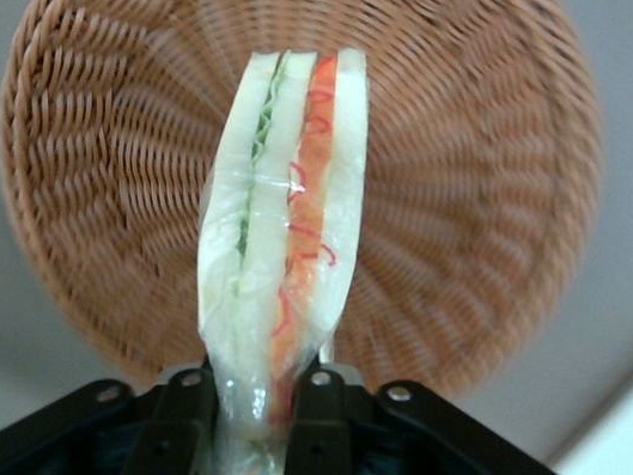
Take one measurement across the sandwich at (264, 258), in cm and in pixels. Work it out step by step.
True span ≈ 4.6 cm
Edge pixels: (197, 252), (354, 268)
Span in the image = √((354 - 197)² + (268 - 252)²) = 158 px
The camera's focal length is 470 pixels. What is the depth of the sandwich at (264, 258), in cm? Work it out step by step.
Distance = focal length · true span / span in the image = 470 · 4.6 / 158 = 13.7 cm
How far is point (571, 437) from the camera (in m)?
0.327
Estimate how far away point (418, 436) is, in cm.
9.7
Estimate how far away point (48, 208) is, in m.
0.250
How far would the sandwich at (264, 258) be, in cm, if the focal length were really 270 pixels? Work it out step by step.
Distance = focal length · true span / span in the image = 270 · 4.6 / 158 = 7.9 cm
